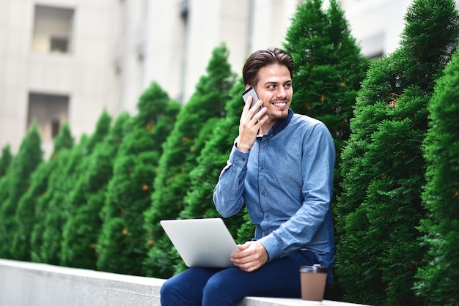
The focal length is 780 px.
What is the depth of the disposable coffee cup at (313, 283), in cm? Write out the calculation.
Edges: (314, 264), (314, 301)
Physical span ≈ 20.7 cm
Span in pixels = 301 - 264 = 37 px
Depth = focal length * physical span / span in pixels = 780 * 20.7 / 37 = 436.4 cm
